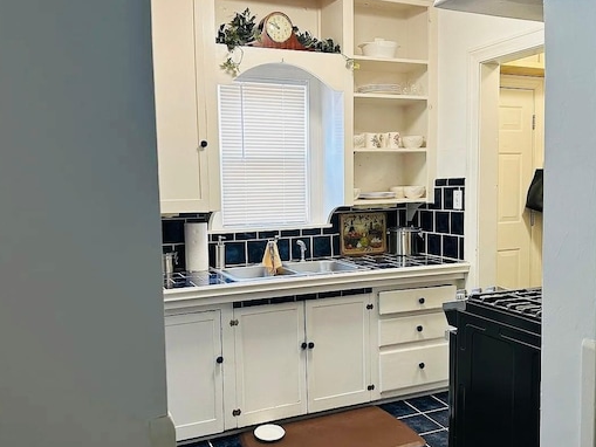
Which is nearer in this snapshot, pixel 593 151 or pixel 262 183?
pixel 593 151

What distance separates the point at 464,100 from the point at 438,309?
1.30m

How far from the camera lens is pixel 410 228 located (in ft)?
12.3

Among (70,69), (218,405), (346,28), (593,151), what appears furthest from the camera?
(346,28)

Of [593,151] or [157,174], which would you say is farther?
[593,151]

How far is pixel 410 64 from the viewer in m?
3.55

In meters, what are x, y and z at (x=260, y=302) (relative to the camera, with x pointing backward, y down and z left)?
(-2.85, 0.42, 0.20)

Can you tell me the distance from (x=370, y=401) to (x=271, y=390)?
2.22 ft

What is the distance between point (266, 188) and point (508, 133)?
1.66 meters

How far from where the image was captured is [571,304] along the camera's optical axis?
1.36 metres

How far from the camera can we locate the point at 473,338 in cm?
178

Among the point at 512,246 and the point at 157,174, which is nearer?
the point at 157,174

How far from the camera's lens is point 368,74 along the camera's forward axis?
3.63m

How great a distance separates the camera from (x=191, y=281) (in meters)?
2.82

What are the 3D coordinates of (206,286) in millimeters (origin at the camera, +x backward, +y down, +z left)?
(-2681, 317, 463)

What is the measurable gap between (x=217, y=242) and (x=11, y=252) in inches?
101

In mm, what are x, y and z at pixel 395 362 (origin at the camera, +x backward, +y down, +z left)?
(-3225, 833, -582)

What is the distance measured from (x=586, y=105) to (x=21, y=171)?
1233 mm

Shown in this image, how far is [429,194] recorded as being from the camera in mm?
3599

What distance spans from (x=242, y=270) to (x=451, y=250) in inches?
53.1

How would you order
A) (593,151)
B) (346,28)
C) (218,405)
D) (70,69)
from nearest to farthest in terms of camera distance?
1. (70,69)
2. (593,151)
3. (218,405)
4. (346,28)

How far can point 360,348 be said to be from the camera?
3132 millimetres

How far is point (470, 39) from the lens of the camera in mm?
3249
